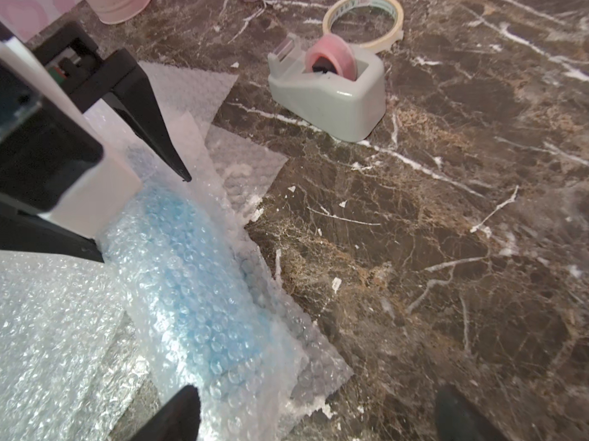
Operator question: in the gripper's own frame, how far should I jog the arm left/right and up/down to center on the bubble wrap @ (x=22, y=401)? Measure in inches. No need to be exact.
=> It's 9 inches to the left and 5 inches down in the gripper's frame.
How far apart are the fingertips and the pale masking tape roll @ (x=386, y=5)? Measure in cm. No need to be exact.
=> approx 40 centimeters
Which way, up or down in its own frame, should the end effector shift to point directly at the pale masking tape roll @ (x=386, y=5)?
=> It's up in the gripper's frame.
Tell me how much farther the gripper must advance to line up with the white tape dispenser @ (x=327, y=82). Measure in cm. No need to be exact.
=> Something like 21 centimeters.
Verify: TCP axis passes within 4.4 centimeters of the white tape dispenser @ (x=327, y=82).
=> no
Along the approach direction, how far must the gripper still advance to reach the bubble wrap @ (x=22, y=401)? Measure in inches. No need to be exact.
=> 3 inches in the pointing direction.
